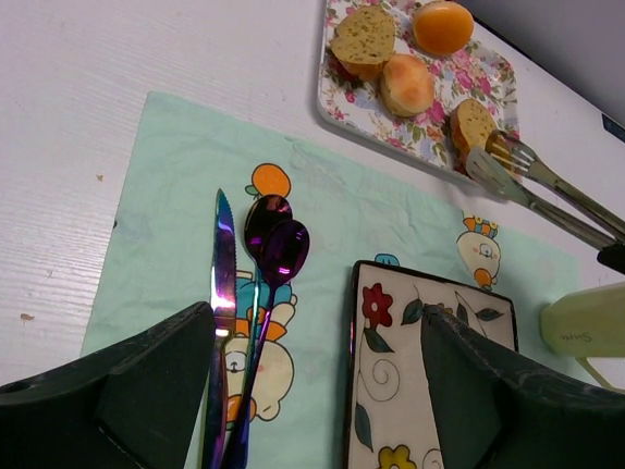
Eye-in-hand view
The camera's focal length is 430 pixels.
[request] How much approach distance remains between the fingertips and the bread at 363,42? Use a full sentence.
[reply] Depth-wise, along the approach, the bread at 363,42 lies in front of the fingers by 14.0 in.
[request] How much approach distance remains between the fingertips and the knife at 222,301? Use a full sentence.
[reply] Depth-wise, along the approach, the knife at 222,301 lies in front of the fingers by 4.0 in.
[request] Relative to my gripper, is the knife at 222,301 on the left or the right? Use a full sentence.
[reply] In the photo, the knife at 222,301 is found to the left of the gripper.
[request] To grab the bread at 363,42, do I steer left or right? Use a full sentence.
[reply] With the gripper as reference, the bread at 363,42 sits to the right.
